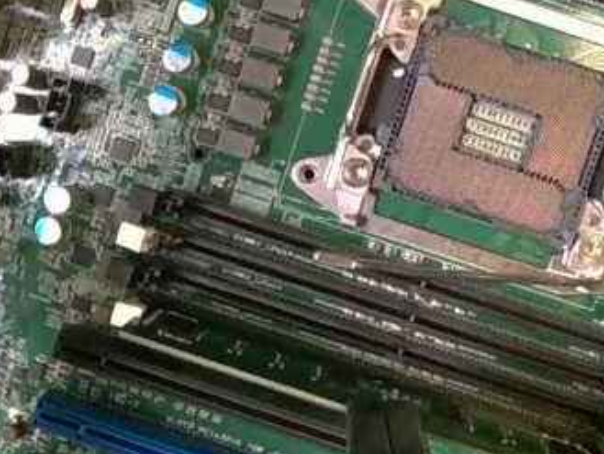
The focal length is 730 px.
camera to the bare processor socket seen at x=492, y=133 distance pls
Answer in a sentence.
Along the camera's viewing axis, the bare processor socket seen at x=492, y=133 is 8.0 inches out.
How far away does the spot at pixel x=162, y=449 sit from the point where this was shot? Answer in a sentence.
In camera coordinates, the spot at pixel x=162, y=449 has a depth of 8.3 inches.
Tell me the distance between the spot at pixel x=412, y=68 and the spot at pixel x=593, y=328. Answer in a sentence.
The actual distance between the spot at pixel x=412, y=68 and the spot at pixel x=593, y=328 is close to 3.6 inches.
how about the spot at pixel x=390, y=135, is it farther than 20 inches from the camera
Nope
